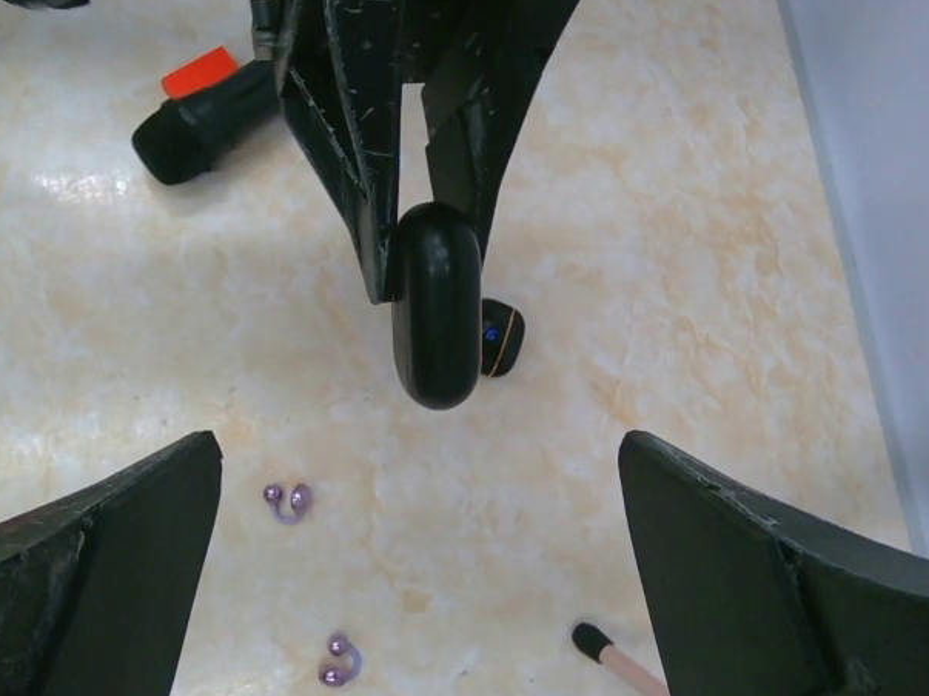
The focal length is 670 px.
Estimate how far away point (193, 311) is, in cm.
43.5
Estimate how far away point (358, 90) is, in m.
0.18
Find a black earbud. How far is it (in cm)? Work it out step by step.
Pixel: (503, 321)
Opposite edges: (502, 375), (504, 304)
Apparent size = √((504 − 502)² + (375 − 304)²) = 71 px
Physical size ≈ 5.0 cm
Depth = focal length × physical size / apparent size = 670 × 5.0 / 71 = 47.2 cm
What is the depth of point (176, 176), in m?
0.42
